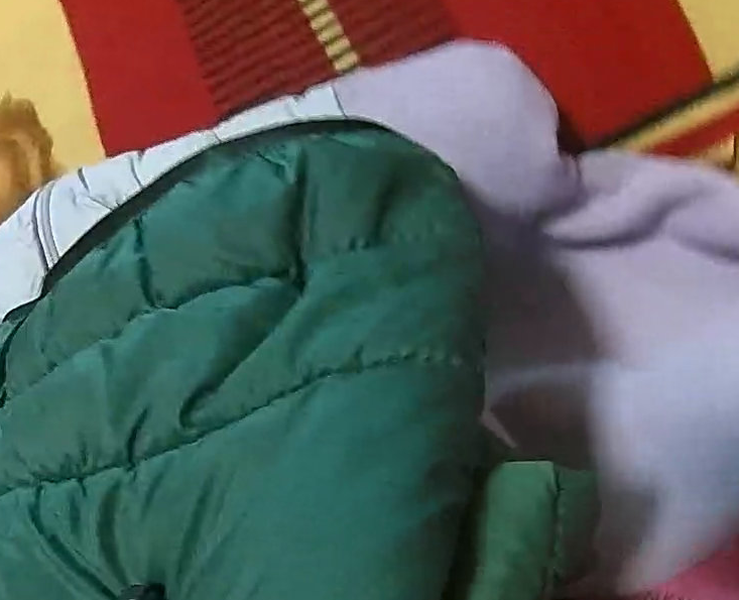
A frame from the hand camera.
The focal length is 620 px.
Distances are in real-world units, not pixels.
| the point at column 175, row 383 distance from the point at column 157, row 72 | 23 cm |
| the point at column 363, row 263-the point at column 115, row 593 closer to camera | the point at column 115, row 593 |
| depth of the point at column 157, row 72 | 30 cm |
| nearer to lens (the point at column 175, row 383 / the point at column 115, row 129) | the point at column 175, row 383 |
